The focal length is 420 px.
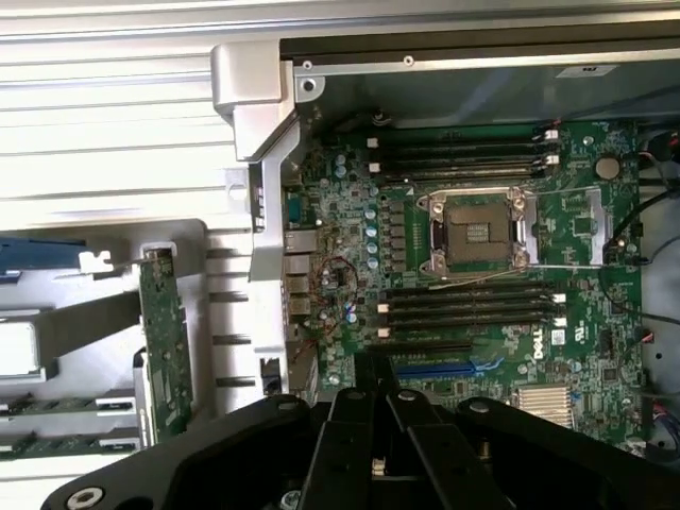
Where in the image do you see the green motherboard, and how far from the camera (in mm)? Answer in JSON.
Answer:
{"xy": [351, 211], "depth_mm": 358}

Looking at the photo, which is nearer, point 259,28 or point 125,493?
point 125,493

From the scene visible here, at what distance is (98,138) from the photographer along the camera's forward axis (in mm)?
377

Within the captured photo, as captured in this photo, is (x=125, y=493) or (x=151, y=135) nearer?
(x=125, y=493)

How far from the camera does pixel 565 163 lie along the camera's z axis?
0.355m

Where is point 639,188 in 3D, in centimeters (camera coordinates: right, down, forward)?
(25.6, -6.1, 35.3)

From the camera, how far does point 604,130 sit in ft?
1.163

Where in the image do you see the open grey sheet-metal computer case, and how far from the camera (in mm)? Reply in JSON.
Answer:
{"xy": [447, 95], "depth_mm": 276}

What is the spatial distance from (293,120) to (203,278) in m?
0.209

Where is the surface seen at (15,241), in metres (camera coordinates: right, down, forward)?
(-0.208, -0.012, 0.265)

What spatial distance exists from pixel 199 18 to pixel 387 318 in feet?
1.028

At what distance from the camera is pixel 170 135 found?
0.376 m

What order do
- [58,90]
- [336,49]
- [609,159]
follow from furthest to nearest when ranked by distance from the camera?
[58,90] > [609,159] > [336,49]

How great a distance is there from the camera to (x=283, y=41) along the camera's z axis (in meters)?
0.205

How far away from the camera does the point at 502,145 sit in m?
0.353

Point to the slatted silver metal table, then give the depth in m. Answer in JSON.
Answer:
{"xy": [106, 126], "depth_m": 0.376}

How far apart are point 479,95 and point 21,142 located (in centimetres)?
39.6

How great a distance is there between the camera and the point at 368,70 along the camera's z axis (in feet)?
0.675

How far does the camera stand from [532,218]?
0.345 meters

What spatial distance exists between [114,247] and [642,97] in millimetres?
437
